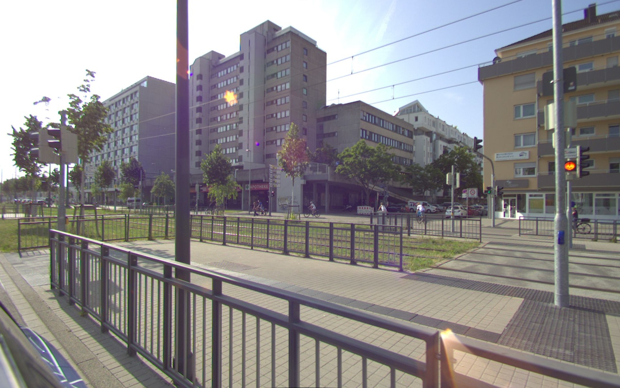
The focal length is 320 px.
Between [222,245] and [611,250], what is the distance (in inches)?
512

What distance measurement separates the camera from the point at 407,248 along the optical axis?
35.8 ft

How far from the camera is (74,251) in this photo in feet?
29.7

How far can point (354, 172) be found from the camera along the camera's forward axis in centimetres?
3954

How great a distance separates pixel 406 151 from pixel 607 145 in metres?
54.3

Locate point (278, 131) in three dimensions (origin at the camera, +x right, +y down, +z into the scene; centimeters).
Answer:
(-564, -1254, 6758)

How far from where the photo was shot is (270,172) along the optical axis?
49.8 m

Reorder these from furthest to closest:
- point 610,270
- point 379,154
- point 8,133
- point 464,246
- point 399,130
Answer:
point 399,130
point 379,154
point 8,133
point 464,246
point 610,270

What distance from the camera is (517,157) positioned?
30901mm

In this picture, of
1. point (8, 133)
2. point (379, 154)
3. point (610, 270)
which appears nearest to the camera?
point (610, 270)

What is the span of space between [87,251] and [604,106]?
1401 inches

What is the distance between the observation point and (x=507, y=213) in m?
37.0

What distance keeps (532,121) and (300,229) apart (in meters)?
26.3

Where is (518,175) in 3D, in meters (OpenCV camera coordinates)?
(20.58, -1.68, 31.10)

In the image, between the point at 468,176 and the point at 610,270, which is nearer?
the point at 610,270

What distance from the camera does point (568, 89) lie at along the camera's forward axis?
4.53m

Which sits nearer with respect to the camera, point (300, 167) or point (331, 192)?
point (300, 167)

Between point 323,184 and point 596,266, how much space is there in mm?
43416

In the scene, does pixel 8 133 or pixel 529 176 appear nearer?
pixel 8 133

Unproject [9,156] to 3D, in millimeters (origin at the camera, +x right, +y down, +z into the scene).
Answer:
(-16210, -1937, 17670)

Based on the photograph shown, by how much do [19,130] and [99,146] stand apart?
8538 millimetres

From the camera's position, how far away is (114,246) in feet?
32.9

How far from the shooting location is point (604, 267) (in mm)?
7725
